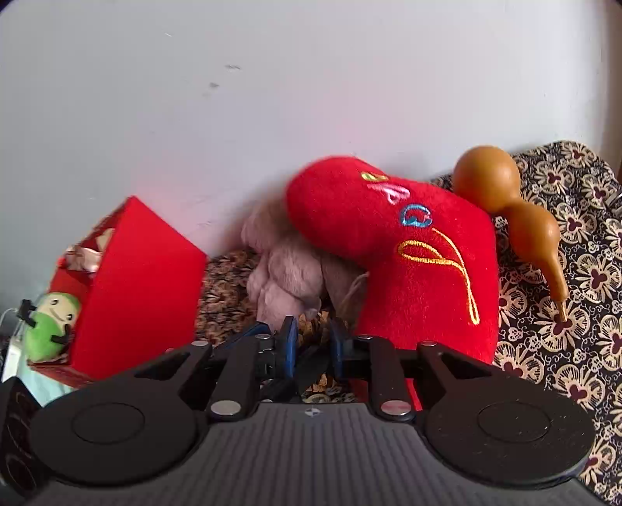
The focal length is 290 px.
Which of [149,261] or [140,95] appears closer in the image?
[140,95]

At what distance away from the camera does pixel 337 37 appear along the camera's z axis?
0.15 metres

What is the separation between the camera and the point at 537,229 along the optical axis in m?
0.14

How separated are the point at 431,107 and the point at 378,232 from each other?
12.5 cm

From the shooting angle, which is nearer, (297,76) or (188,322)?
(297,76)

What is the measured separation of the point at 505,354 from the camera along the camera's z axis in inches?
5.59

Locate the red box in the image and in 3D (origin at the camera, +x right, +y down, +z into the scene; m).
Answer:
(136, 288), at (-0.160, 0.024, 0.228)

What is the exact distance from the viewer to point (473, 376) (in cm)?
7.2

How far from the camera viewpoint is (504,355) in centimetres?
14.2

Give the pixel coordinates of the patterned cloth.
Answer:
(583, 311)

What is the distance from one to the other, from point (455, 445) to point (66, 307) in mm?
442

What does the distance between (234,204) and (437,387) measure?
0.25 m

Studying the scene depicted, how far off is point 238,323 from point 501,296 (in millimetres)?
221

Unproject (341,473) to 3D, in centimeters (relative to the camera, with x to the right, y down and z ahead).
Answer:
(0.5, 3.6, 3.9)

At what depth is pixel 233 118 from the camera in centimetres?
20.1

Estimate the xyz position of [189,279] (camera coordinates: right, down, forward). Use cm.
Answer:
(-13.6, 1.9, 30.0)

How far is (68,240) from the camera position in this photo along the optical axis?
296mm

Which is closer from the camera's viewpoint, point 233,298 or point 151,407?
point 151,407

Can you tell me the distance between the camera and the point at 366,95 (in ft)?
0.62
